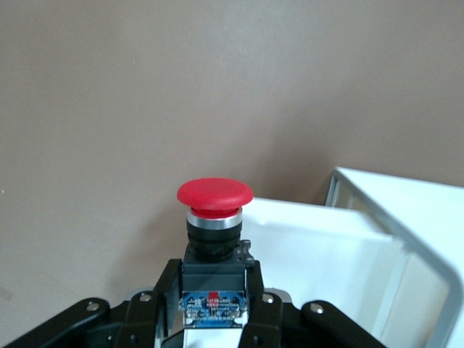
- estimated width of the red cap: 1.5in.
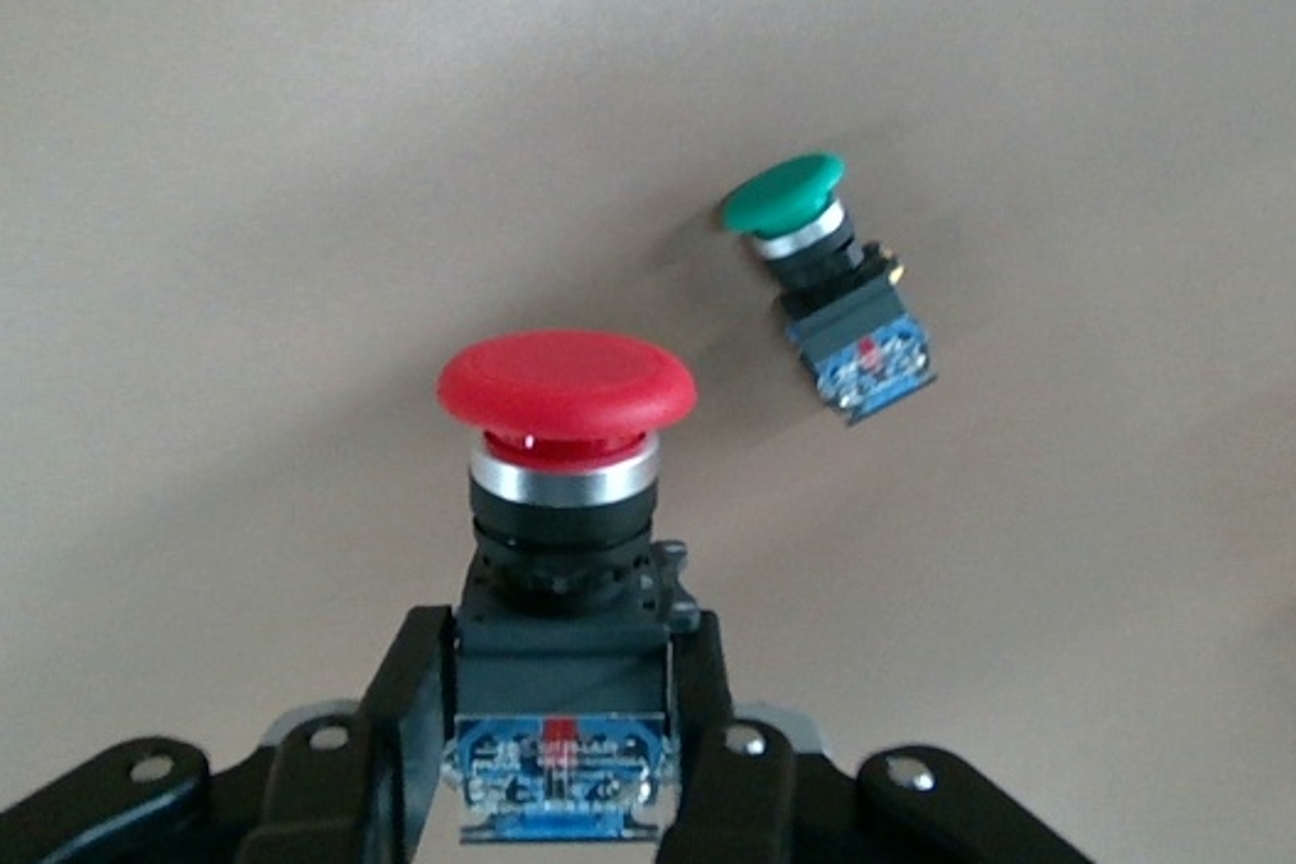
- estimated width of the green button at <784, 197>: 1.5in.
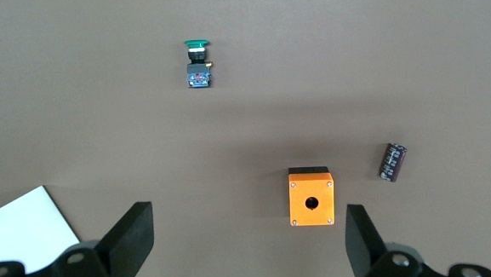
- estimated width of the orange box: 2.8in.
